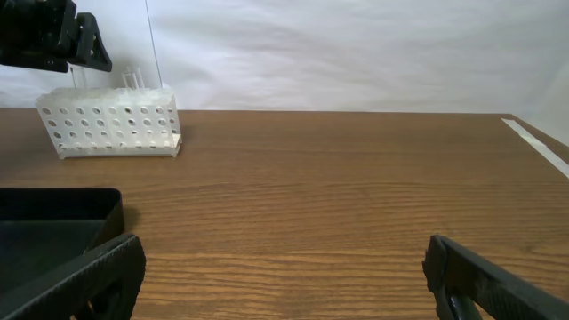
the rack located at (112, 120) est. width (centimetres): 10.1
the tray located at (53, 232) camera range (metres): 0.319
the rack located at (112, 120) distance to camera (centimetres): 41.5
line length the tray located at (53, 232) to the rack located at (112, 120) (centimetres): 16.8
